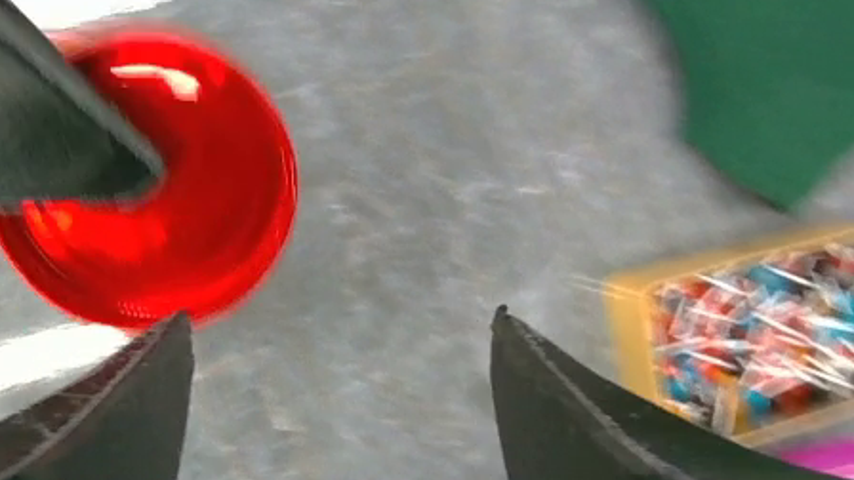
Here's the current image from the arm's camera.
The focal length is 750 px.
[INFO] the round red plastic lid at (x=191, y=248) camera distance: 16.9 cm
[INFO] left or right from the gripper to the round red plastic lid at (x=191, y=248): Left
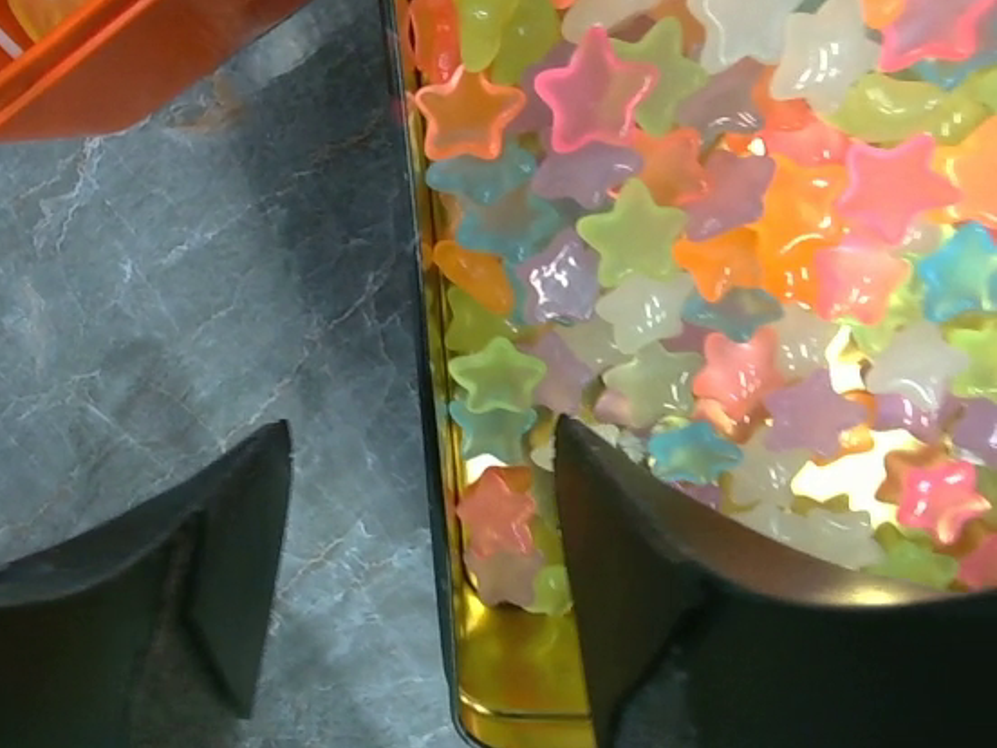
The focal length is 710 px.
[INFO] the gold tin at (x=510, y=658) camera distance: 17.5 cm
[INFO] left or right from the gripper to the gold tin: Right
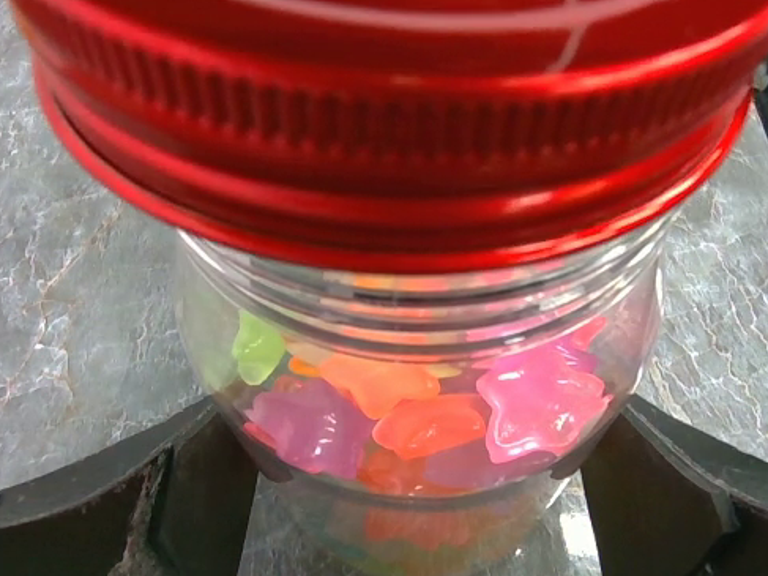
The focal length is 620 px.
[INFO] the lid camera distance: 4.6 cm
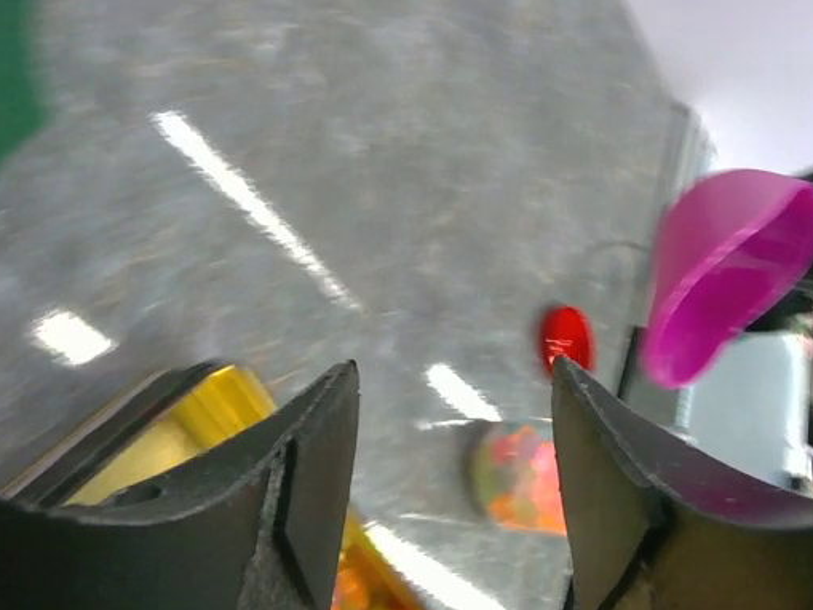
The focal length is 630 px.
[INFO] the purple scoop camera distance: 17.0 cm
